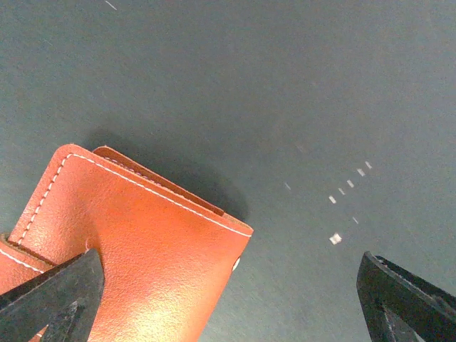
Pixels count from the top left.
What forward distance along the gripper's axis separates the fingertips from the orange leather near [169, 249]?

About 1 cm.

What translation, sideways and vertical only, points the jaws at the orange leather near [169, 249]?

2 cm left and 0 cm up.

